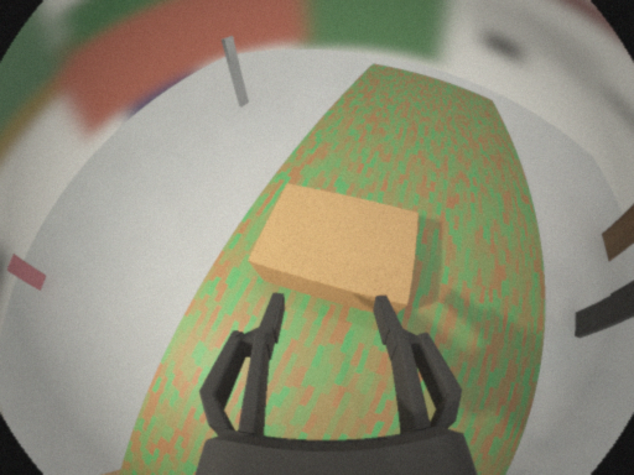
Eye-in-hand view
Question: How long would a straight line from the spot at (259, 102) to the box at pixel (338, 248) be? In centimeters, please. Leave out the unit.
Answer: 253.6

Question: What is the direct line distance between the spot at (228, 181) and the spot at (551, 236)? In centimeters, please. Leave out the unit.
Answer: 259.4

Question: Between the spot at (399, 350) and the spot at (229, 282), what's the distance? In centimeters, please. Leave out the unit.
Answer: 26.0

